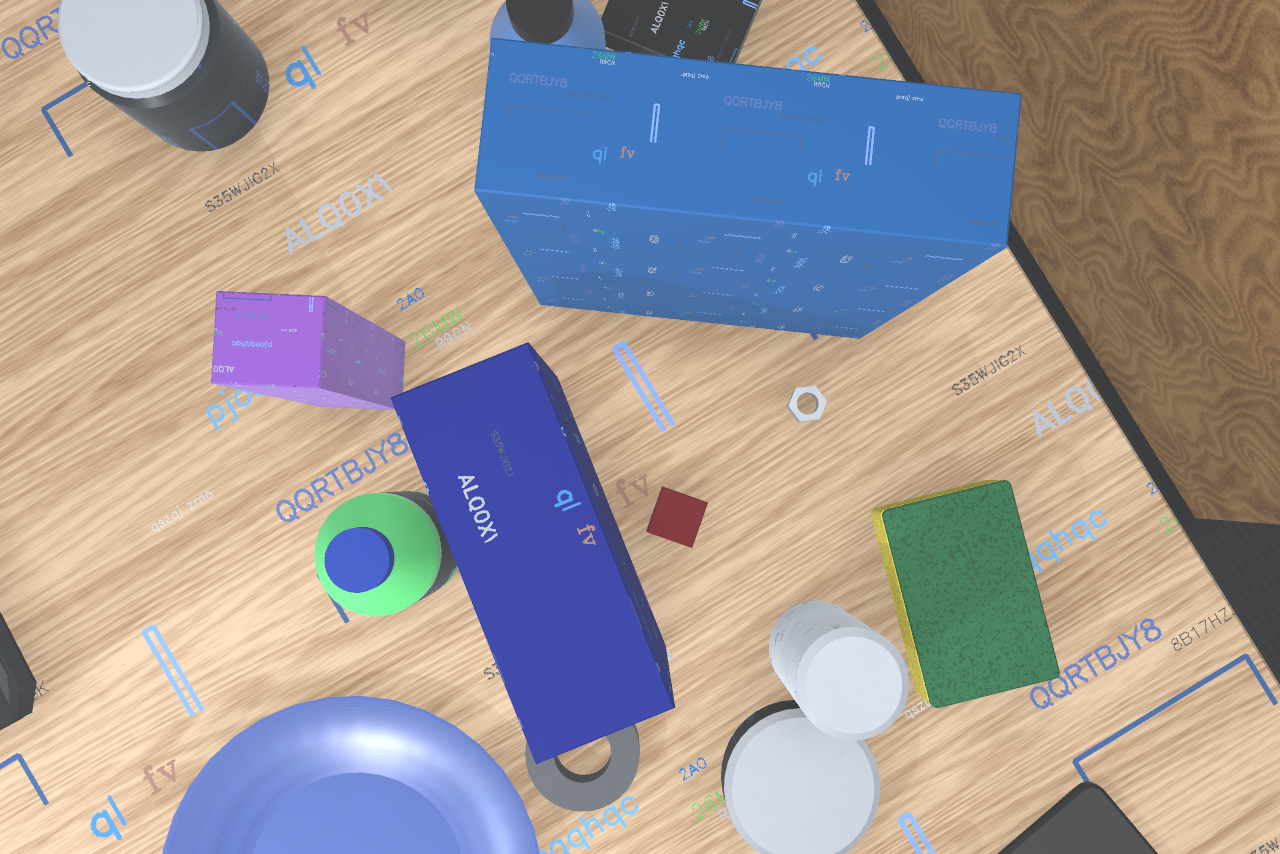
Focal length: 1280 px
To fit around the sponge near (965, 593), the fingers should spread 7.6 centimetres.
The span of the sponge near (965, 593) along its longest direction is 11.2 centimetres.
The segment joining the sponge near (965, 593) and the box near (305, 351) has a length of 37.0 centimetres.
